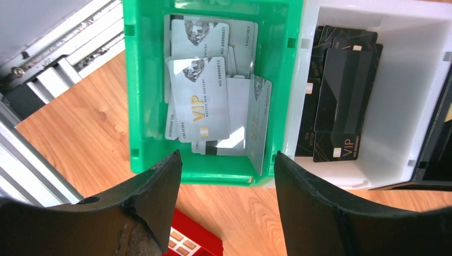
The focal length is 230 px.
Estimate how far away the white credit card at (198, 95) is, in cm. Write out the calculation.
Physical size ≈ 8.4 cm
Opposite edges: (196, 58), (202, 140)
Size in the image = √((202 − 196)² + (140 − 58)²) = 82 px
Distance = focal length × physical size / size in the image = 230 × 8.4 / 82 = 23.6 cm
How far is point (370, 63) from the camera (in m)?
0.232
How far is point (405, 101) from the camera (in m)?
0.199
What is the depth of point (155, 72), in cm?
20.0
